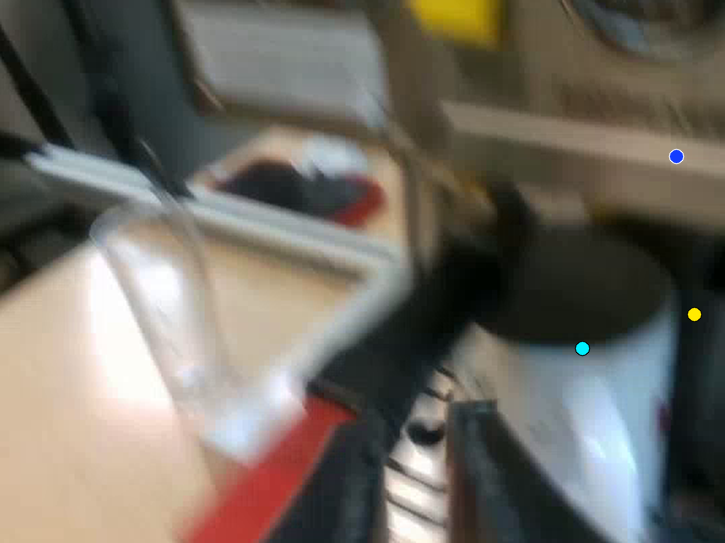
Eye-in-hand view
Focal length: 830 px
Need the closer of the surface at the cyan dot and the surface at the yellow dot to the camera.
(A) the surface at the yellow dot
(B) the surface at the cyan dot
(B) the surface at the cyan dot
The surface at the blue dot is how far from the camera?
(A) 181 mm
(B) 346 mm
(A) 181 mm
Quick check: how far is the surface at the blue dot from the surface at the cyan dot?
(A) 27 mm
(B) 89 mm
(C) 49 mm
(B) 89 mm
